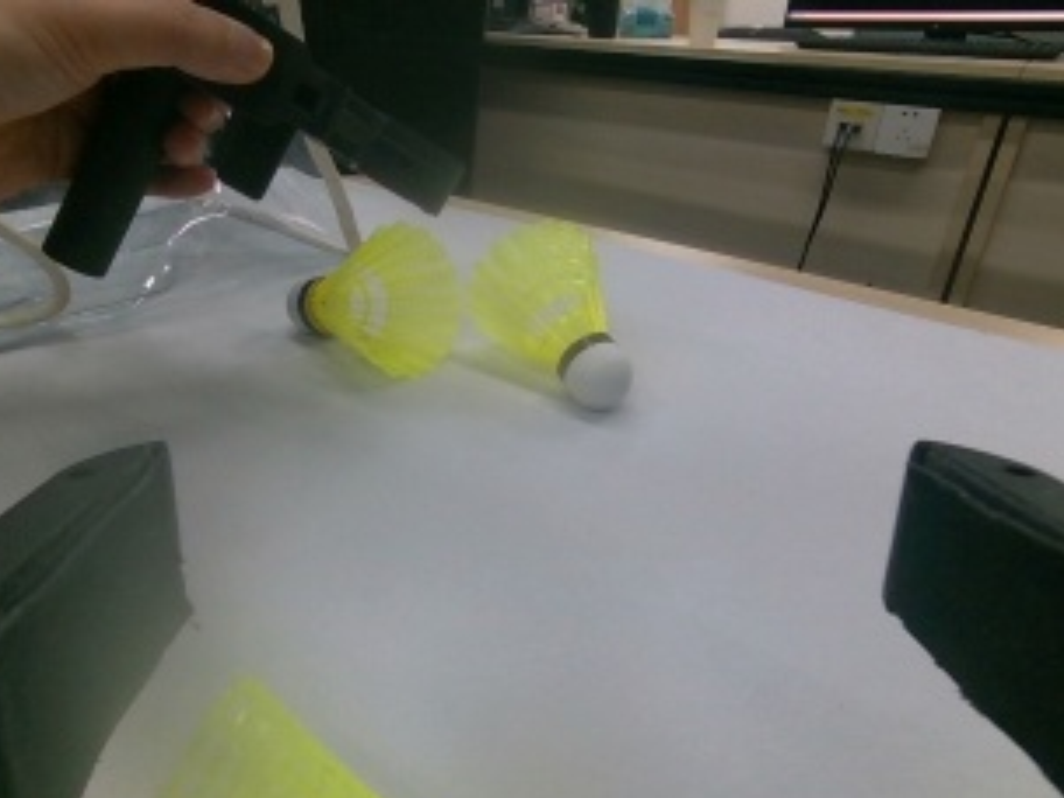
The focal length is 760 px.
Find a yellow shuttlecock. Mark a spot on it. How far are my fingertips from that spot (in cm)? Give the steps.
Where the fingertips would meet: at (525, 463), depth: about 11.2 cm
Yellow shuttlecock: at (533, 285), depth: about 31.8 cm
Ahead = object depth - fingertip depth = 31.8 - 11.2 = 20.6 cm
Right of the fingertips: about 2.0 cm
Down from the fingertips: about -6.2 cm
Distance = sqrt(ahead^2 + right^2 + down^2) = sqrt(20.6^2 + 2.0^2 + (-6.2)^2) = 21.6 cm
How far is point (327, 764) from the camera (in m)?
0.16
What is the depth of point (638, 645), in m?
0.20
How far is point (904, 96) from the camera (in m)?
1.29
